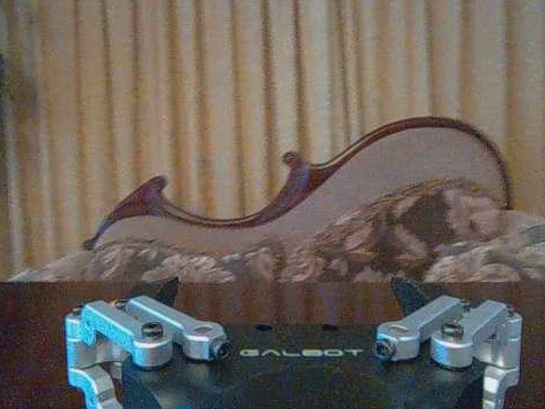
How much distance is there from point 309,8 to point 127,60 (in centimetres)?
99.6

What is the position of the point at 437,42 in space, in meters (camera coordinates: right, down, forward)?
(0.807, -0.788, 2.154)

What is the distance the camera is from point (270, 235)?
5.679ft

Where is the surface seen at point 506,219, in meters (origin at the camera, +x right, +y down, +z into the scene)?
(0.764, 0.048, 1.473)

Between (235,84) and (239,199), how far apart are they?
0.60 metres

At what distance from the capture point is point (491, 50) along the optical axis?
2.12m

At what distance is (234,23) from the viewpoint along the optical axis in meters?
2.24

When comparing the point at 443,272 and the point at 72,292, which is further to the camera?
the point at 443,272

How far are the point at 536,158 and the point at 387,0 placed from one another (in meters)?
1.05

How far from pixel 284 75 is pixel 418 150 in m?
0.86

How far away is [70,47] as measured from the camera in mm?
2374

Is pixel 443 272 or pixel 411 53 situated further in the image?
pixel 411 53

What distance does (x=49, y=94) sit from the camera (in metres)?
2.42

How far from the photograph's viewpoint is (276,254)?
1651mm

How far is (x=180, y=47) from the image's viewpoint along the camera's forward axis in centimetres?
229.0

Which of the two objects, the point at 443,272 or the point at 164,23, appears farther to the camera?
the point at 164,23

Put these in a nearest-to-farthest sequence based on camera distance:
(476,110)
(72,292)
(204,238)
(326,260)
(72,292), (326,260), (204,238), (476,110)

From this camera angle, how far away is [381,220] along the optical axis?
58.17 inches

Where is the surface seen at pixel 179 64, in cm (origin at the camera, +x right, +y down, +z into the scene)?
(-48.7, -73.2, 230.1)

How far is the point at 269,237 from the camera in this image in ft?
5.55

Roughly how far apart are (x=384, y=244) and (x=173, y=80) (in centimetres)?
145.2

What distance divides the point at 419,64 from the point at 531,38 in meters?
0.52

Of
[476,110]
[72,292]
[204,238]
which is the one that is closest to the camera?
[72,292]
